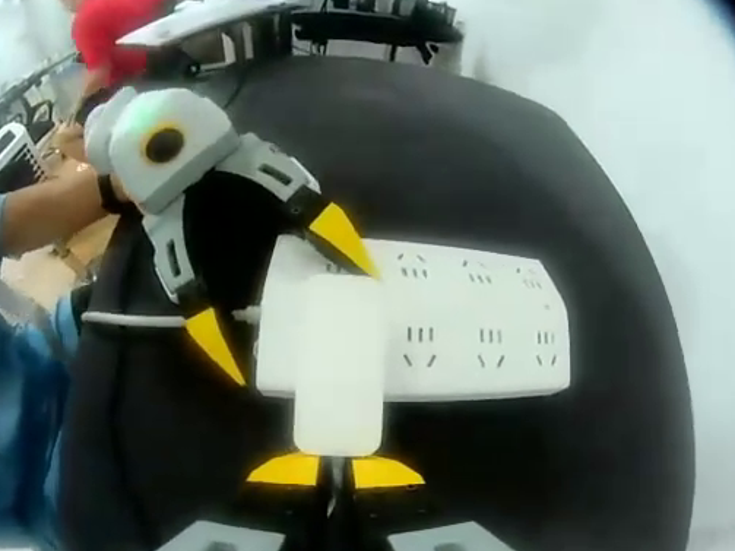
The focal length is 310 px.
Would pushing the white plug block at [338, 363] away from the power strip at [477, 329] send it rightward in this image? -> no
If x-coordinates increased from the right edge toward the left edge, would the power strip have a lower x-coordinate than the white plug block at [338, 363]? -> yes
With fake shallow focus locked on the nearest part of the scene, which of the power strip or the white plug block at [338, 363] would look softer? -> the power strip
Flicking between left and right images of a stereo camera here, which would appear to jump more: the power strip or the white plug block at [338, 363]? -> the white plug block
